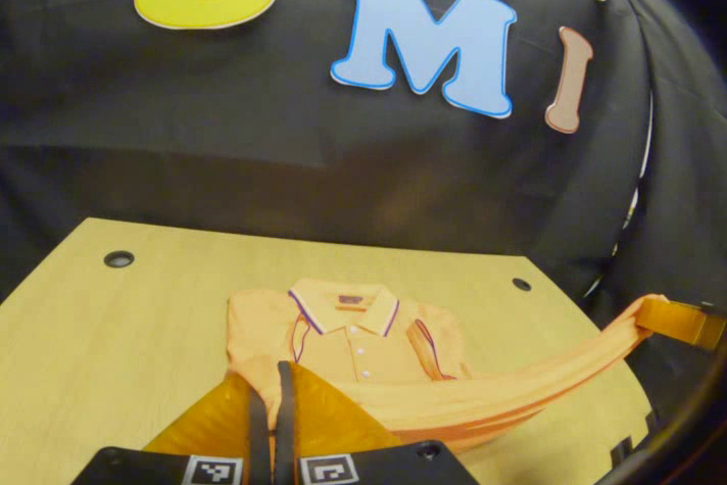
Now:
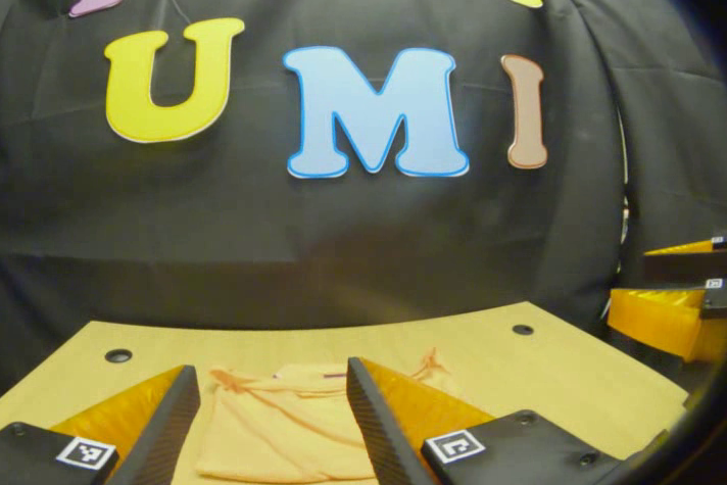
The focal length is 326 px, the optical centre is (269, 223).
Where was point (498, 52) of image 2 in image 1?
[558, 22]
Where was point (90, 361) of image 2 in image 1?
[87, 266]
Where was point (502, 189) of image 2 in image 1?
[533, 144]
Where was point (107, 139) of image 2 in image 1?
[131, 25]
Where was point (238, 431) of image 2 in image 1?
[255, 350]
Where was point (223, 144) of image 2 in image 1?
[262, 41]
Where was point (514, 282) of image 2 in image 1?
[519, 235]
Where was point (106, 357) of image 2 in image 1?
[105, 261]
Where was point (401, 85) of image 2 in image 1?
[461, 21]
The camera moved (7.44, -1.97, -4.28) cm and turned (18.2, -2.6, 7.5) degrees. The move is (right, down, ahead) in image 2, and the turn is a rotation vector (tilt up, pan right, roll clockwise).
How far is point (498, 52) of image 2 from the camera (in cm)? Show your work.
Match in image 1: (558, 22)
Lens distortion: too large to triangulate
Depth by eye: about 57.6 cm
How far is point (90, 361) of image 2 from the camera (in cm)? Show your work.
Match in image 1: (87, 266)
Lens distortion: too large to triangulate
Depth by eye: about 53.3 cm
